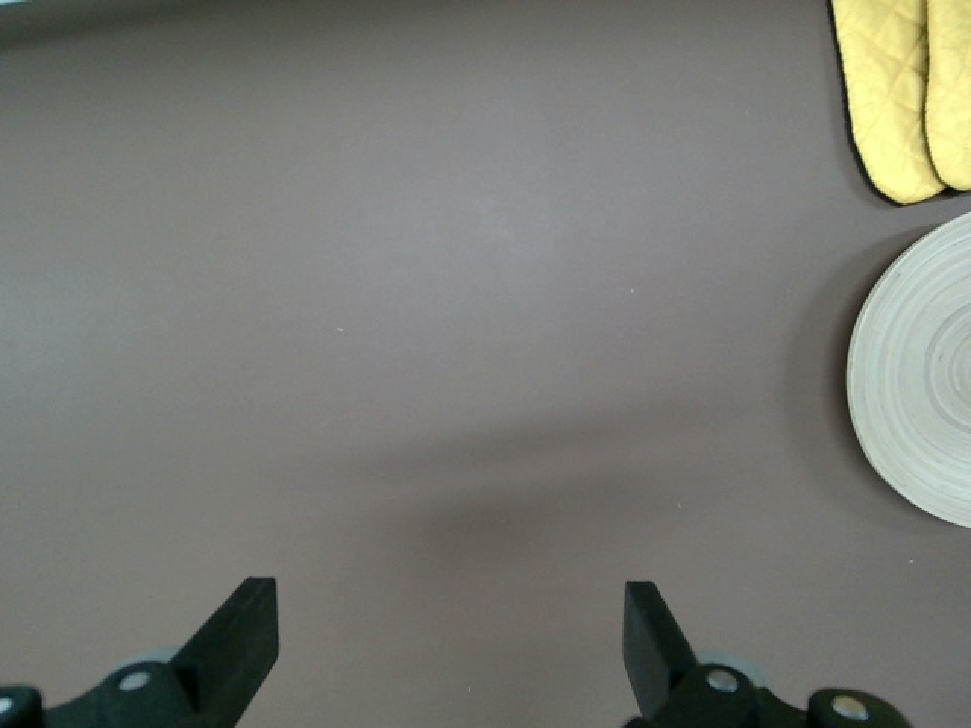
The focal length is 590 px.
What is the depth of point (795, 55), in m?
0.53
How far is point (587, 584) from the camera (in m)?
0.58
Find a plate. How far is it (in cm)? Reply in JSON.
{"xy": [908, 367], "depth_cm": 53.6}
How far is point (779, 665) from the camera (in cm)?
58.6
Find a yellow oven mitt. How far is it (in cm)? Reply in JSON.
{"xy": [882, 34], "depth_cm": 52.1}
